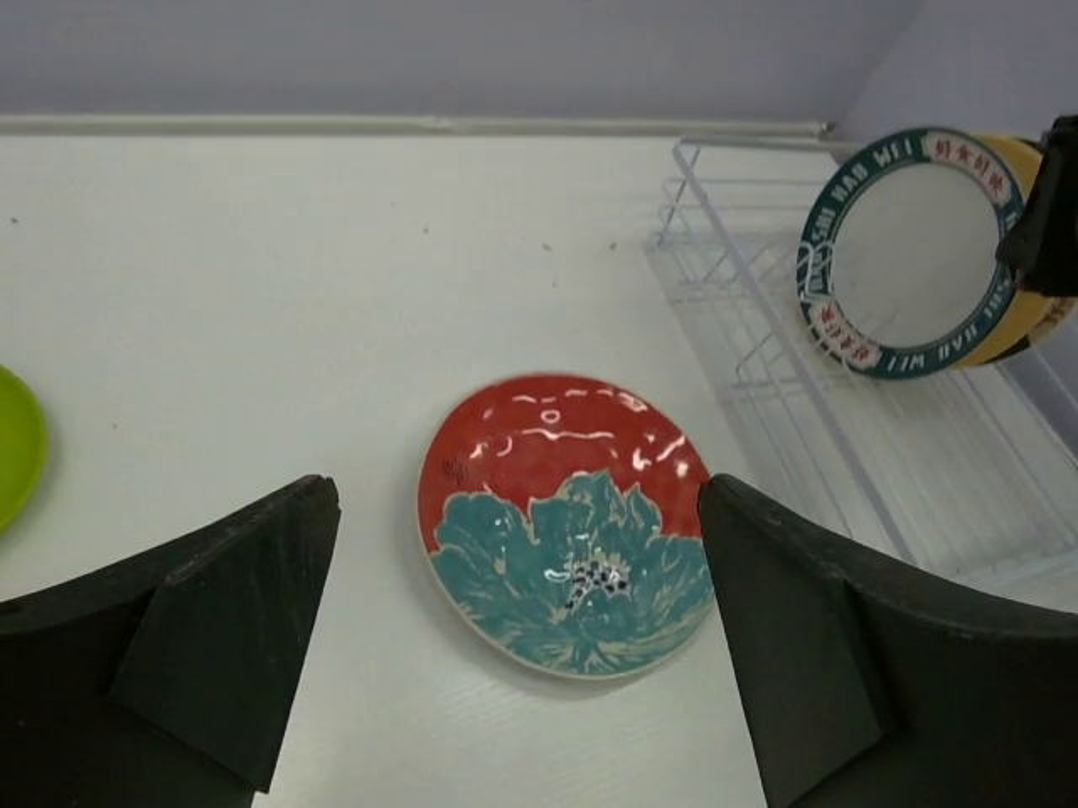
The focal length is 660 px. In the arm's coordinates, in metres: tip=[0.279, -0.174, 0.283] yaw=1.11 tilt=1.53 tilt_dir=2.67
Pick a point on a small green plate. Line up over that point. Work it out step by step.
Small green plate: pixel (24, 438)
Going straight down, the gripper lands at: (401, 724)
Error right in the picture ≈ -0.229 m
Error up in the picture ≈ 0.134 m
Picture right, in the arm's axes = (cos(yaw), sin(yaw)) = (cos(1.11), sin(1.11)) = (0.445, 0.896)
Picture up, in the arm's axes = (-sin(yaw), cos(yaw)) = (-0.896, 0.445)
Move = error right · picture right + error up · picture up = -0.229 · (0.445, 0.896) + 0.134 · (-0.896, 0.445) = (-0.222, -0.146) m
New position = tip + move = (0.279, -0.174) + (-0.222, -0.146) = (0.057, -0.320) m
Length of the move = √((-0.222)² + (-0.146)²) = 0.266 m
Lined up already (within 0.02 m)? 0.266 ≥ 0.02, so no
